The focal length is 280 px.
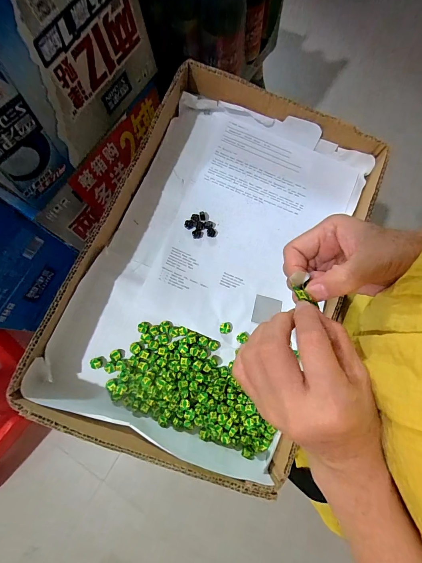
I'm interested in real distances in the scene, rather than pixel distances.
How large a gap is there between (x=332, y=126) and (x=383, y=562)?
16.86 inches

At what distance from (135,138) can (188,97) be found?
125mm

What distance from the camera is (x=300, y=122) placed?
1.223 ft

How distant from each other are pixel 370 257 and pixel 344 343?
0.063m

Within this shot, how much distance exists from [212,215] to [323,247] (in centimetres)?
18.7

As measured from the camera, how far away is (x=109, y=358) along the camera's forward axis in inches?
13.08

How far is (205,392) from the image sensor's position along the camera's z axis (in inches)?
12.76

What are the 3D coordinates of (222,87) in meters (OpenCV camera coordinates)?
(0.015, -0.252, 0.370)

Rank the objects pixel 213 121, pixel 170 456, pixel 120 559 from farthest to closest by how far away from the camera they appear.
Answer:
pixel 120 559 > pixel 213 121 > pixel 170 456

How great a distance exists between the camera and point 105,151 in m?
0.425

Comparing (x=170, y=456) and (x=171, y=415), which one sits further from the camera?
(x=171, y=415)

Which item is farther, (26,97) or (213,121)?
(213,121)

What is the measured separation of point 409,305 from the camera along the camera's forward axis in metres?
0.184

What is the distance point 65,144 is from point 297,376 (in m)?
0.377

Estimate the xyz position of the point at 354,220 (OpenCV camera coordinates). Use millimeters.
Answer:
(112, -47, 217)

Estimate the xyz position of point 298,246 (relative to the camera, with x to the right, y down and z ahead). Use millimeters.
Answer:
(71, -28, 228)

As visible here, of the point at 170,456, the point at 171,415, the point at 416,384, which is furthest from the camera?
the point at 171,415

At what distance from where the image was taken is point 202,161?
38.9 centimetres

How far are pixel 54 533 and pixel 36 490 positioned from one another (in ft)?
0.330

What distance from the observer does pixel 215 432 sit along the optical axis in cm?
31.8

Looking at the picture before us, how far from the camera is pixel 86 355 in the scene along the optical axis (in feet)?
1.092

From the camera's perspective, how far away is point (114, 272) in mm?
349
